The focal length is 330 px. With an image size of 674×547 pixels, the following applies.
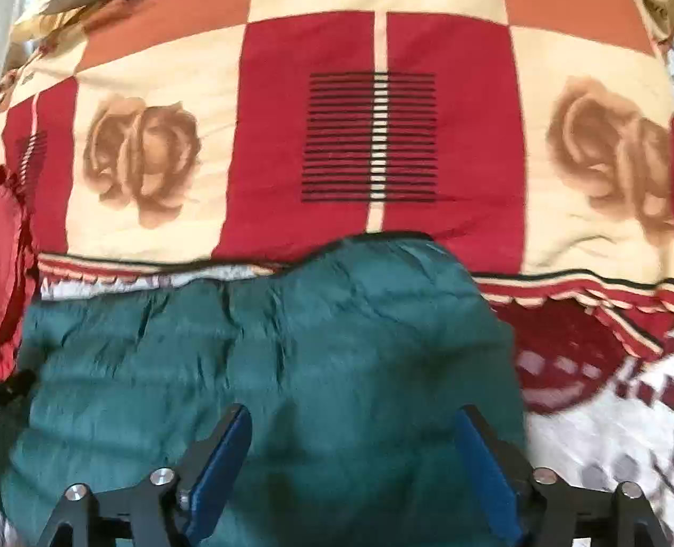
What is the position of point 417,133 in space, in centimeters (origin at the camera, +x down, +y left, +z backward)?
(-12.7, -7.0, -26.9)

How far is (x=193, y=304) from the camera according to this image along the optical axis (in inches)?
8.20

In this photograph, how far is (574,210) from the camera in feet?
0.786

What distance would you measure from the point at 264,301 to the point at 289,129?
6.84 inches

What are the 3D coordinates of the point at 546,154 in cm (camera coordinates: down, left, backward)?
(-11.8, -18.8, -24.4)

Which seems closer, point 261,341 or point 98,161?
point 261,341

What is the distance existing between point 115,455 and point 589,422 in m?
0.316

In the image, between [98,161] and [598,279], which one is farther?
[98,161]

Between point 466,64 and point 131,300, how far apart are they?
0.355 meters

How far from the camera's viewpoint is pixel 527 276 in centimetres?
25.5

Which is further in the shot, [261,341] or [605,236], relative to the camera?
[605,236]

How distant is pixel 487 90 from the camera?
25.1 centimetres

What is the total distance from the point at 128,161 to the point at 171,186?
0.083m

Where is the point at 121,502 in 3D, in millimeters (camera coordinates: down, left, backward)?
(55, 56, -54)

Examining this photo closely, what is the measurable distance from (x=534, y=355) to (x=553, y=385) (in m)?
0.035

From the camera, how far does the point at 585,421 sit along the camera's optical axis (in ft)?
0.561

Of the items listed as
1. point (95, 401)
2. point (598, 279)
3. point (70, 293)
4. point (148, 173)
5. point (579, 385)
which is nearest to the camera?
point (95, 401)

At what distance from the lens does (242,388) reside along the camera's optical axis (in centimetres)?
16.0

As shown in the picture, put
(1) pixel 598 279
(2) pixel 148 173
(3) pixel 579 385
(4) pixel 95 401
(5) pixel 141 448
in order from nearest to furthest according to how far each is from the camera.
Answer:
(5) pixel 141 448
(4) pixel 95 401
(3) pixel 579 385
(1) pixel 598 279
(2) pixel 148 173

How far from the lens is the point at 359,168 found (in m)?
0.280

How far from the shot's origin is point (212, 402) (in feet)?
0.509

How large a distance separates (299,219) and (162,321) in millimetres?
145

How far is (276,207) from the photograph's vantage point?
0.290 m
